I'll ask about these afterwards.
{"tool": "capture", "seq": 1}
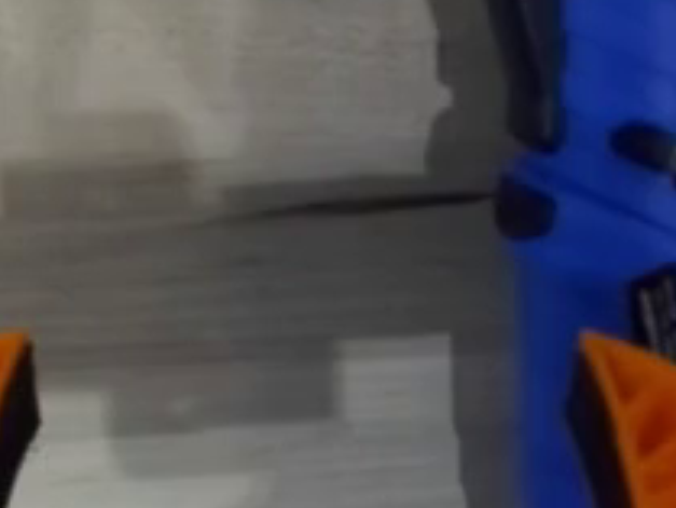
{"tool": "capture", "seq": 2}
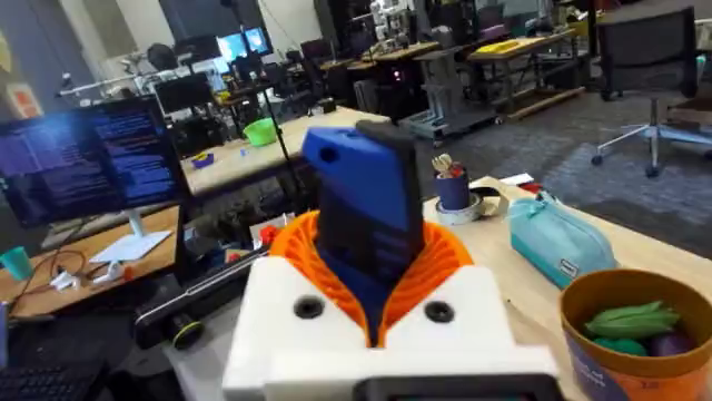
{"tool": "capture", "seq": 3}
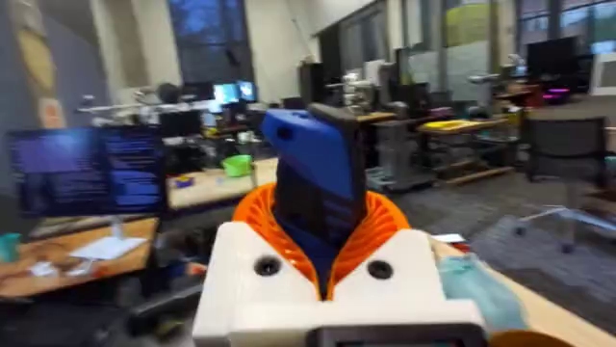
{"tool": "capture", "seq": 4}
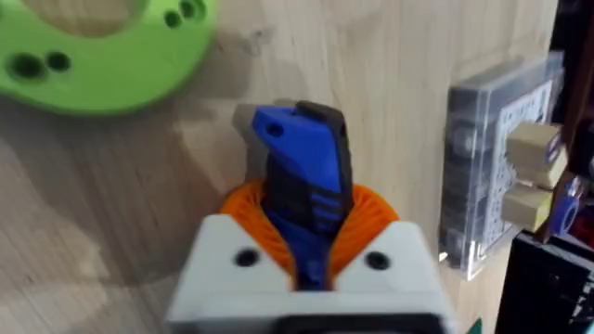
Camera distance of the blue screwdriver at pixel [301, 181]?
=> The blue screwdriver at pixel [301, 181] sits 163 millimeters from the camera.
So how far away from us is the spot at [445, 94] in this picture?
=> From where the picture was taken, the spot at [445, 94] is about 273 millimeters away.
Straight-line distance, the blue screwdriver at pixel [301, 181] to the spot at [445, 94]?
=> Taking depth into account, the blue screwdriver at pixel [301, 181] and the spot at [445, 94] are 173 millimeters apart.
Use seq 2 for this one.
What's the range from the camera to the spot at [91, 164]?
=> The estimated depth of the spot at [91, 164] from the camera is 1144 millimeters.
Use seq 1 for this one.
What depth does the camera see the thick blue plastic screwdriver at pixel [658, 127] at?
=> From where the picture was taken, the thick blue plastic screwdriver at pixel [658, 127] is about 198 millimeters away.
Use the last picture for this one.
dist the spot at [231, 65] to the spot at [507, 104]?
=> A straight line from the spot at [231, 65] to the spot at [507, 104] would be 224 millimeters long.
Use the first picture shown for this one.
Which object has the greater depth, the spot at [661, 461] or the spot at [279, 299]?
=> Between the spot at [661, 461] and the spot at [279, 299], the greater distance from the camera belongs to the spot at [279, 299].
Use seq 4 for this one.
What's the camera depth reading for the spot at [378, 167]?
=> Measured from the camera, the spot at [378, 167] is 250 millimeters away.
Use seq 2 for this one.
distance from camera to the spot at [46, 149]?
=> In camera coordinates, the spot at [46, 149] has a depth of 1122 millimeters.
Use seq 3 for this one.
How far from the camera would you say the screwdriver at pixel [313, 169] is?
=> The distance from the camera to the screwdriver at pixel [313, 169] comes out to 162 millimeters.
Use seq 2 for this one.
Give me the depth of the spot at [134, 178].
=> The spot at [134, 178] lies at roughly 1167 millimeters from the camera.
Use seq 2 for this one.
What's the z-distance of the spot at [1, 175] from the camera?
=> From where the picture was taken, the spot at [1, 175] is about 1133 millimeters away.
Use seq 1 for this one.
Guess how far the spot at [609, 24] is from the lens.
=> Measured from the camera, the spot at [609, 24] is 193 millimeters away.
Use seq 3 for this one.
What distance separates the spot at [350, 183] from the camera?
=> The estimated depth of the spot at [350, 183] from the camera is 159 millimeters.
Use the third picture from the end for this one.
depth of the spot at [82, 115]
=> The spot at [82, 115] appears at a camera distance of 1102 millimeters.
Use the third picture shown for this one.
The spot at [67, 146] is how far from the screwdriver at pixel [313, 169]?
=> Measured point to point, the screwdriver at pixel [313, 169] and the spot at [67, 146] are 1294 millimeters apart.
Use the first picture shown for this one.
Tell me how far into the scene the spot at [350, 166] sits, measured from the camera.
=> The photo places the spot at [350, 166] at a depth of 229 millimeters.
